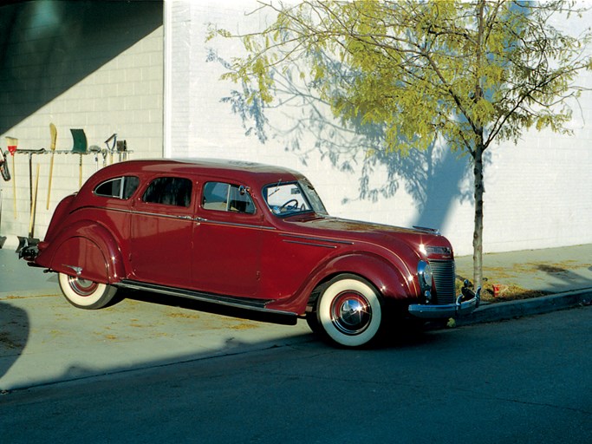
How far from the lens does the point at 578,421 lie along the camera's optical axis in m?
5.97

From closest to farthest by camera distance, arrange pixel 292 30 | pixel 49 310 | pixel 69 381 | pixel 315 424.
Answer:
pixel 315 424 < pixel 69 381 < pixel 49 310 < pixel 292 30

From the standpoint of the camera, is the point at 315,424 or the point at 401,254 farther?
the point at 401,254

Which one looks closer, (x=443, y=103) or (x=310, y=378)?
(x=310, y=378)

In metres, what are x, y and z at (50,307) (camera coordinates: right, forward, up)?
(-3.02, 10.11, -1.05)

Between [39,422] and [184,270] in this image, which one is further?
[184,270]

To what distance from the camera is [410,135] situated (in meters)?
11.5

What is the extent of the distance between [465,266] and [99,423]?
32.8 ft

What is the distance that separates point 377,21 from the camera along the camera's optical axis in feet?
37.6

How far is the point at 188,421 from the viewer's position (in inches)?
232

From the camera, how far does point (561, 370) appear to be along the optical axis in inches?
299

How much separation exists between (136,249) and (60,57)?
6.67 metres

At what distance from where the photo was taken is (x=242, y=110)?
13.2 m

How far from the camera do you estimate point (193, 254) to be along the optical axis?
9.26 metres

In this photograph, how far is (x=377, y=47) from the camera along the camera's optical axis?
11305 mm

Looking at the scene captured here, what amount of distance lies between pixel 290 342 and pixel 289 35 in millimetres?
6255

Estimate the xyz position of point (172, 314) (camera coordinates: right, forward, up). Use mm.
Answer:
(-1528, 10125, -1138)

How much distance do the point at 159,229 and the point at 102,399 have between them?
322cm

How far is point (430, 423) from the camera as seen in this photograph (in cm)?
585

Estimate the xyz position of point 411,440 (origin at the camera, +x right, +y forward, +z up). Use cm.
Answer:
(77, 547, -145)

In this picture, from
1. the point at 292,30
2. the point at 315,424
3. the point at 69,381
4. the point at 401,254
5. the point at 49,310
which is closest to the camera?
the point at 315,424

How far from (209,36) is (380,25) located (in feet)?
9.09

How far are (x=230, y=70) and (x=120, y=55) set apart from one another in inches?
80.7
